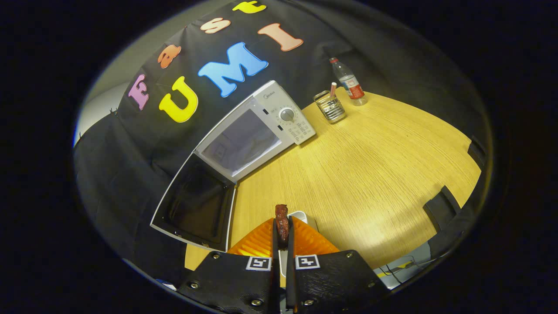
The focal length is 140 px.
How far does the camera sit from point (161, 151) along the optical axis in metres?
0.812

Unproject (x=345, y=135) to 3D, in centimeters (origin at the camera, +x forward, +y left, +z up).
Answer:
(35.9, -17.0, 8.4)

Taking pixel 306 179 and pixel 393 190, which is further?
pixel 306 179

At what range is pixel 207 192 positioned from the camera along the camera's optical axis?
0.422 metres

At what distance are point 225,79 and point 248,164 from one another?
592 mm

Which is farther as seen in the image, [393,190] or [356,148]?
[356,148]

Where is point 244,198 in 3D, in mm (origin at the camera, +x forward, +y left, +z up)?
(462, 130, -141)

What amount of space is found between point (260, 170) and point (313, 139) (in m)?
0.228

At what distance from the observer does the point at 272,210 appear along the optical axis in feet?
1.104

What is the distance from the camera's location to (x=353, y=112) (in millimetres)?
403

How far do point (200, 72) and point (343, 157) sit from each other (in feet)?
2.995

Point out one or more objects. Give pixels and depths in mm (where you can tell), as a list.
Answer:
- white dish [300, 216]
- tabletop [371, 174]: 236 mm
- food [281, 222]: 117 mm

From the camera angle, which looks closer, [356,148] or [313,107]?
[356,148]

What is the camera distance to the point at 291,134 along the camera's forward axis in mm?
420

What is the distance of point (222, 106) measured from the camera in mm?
737

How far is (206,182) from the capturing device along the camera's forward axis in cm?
44.2

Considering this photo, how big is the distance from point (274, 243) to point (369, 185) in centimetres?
21.4

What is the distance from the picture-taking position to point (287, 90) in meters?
0.701
